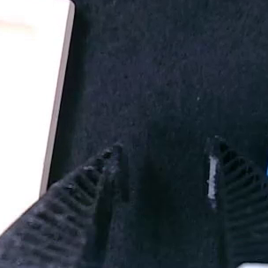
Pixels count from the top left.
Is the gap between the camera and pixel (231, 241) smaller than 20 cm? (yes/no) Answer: yes
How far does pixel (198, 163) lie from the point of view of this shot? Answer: 13.9 cm
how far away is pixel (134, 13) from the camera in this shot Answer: 13.5 cm
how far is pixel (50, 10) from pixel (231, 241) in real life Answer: 9.0 cm
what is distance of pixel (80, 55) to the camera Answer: 13.7 cm
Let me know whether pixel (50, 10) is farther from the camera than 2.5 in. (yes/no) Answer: yes
